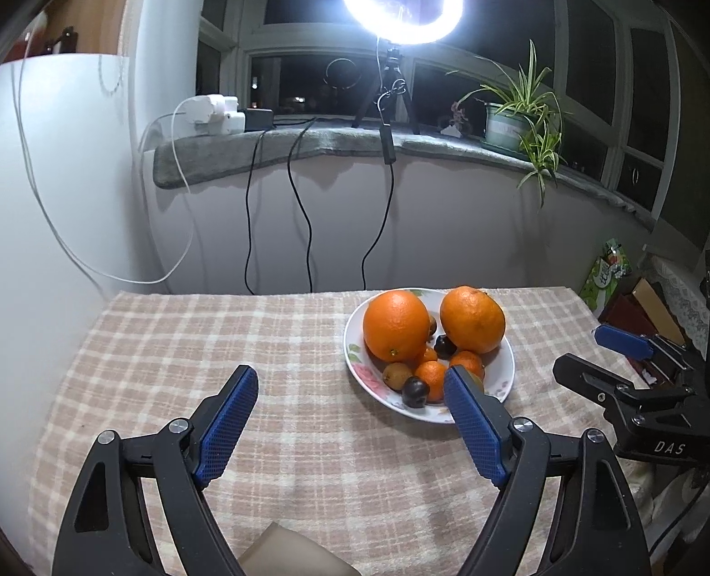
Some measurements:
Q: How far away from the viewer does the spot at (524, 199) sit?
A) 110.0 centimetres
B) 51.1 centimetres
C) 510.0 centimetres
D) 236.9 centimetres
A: B
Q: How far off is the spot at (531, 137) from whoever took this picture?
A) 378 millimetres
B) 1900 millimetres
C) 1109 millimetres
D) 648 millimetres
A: A
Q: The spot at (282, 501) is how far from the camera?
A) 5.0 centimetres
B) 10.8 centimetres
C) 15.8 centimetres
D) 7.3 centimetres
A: C
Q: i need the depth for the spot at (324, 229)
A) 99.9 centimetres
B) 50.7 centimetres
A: B
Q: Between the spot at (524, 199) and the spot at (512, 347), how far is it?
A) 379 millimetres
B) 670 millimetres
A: A
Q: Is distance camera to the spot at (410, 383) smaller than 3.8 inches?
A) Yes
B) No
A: B
